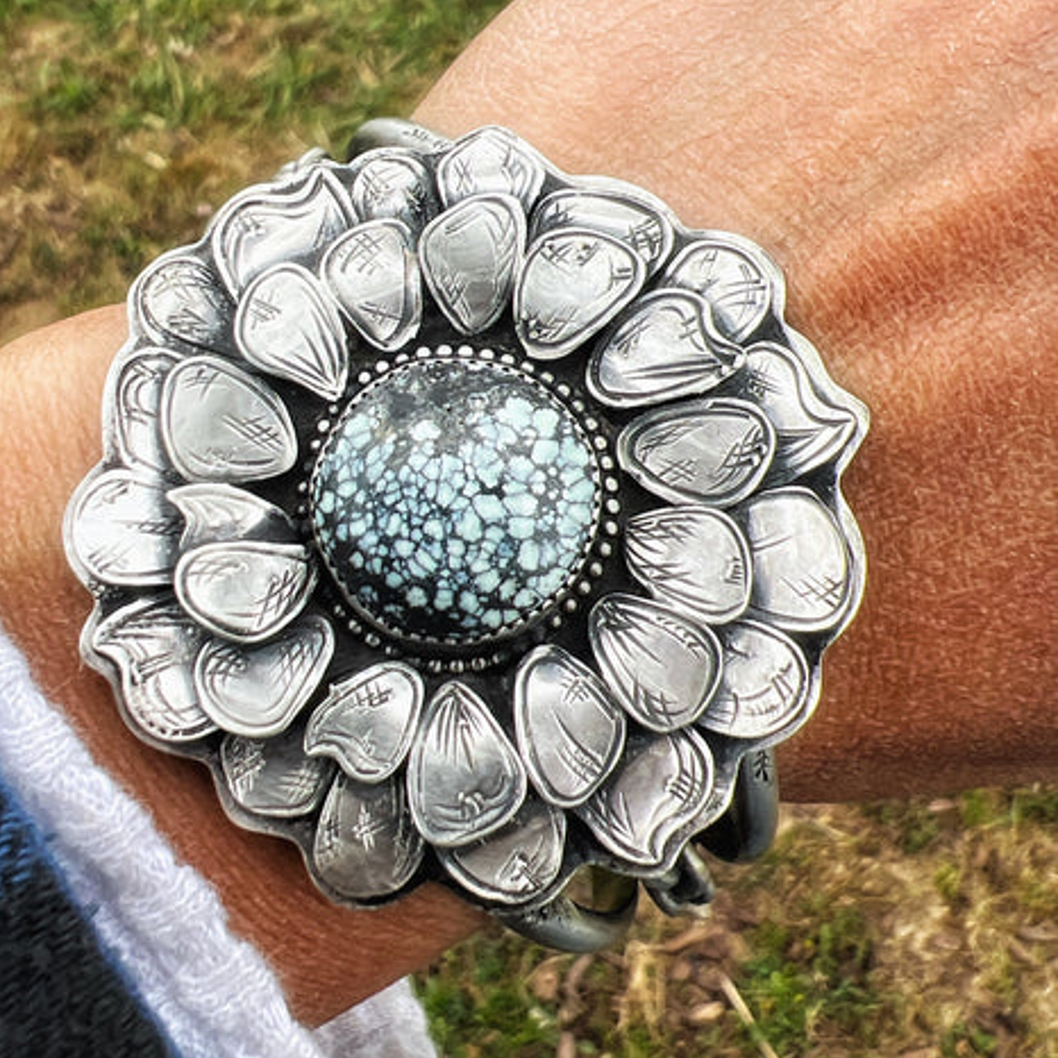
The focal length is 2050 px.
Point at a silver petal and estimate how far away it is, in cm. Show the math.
Position in the image: (462, 770)
Edges: (457, 682), (466, 843)
Size in pixels = sqrt((466 - 457)**2 + (843 - 682)**2) = 161 px
Actual size ~ 1.3 cm
Depth = focal length * actual size / size in pixels = 2050 * 1.3 / 161 = 16.6 cm
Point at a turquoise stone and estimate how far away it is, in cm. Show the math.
Position in the image: (455, 500)
Edges: (355, 609), (552, 393)
Size in pixels = sqrt((552 - 355)**2 + (609 - 393)**2) = 292 px
Actual size ~ 2.3 cm
Depth = focal length * actual size / size in pixels = 2050 * 2.3 / 292 = 16.1 cm
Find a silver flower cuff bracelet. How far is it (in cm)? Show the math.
Position in the image: (468, 530)
Edges: (216, 216), (741, 857)
Size in pixels = sqrt((741 - 216)**2 + (857 - 216)**2) = 829 px
Actual size ~ 6.6 cm
Depth = focal length * actual size / size in pixels = 2050 * 6.6 / 829 = 16.3 cm
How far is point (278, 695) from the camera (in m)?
0.162
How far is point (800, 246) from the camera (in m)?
0.184
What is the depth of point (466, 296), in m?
0.168
